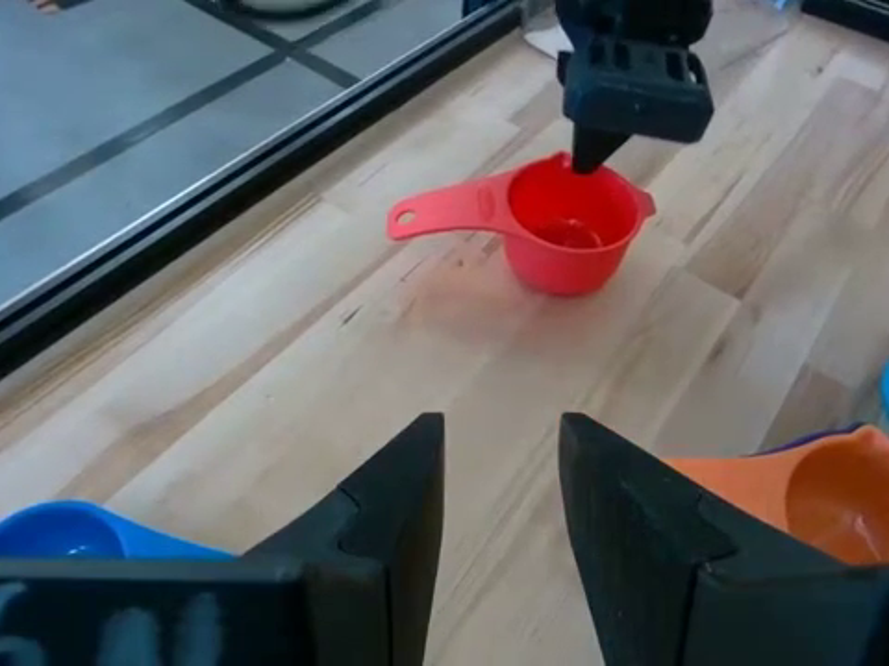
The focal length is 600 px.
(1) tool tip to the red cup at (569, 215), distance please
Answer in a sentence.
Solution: From the end effector fingertips to the red cup at (569, 215) it is 275 mm.
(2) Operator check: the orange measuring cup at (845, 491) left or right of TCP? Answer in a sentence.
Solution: To grasp the orange measuring cup at (845, 491), the jaws have to slide right.
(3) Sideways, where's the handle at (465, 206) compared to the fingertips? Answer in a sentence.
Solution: The TCP must translate sideways to align with the handle at (465, 206), by 6 mm to the left.
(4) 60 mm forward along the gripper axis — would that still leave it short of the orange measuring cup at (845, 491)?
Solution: Yes.
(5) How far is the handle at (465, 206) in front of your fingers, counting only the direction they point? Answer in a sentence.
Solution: For the fingertips to be even with the handle at (465, 206), the arm must advance 231 mm.
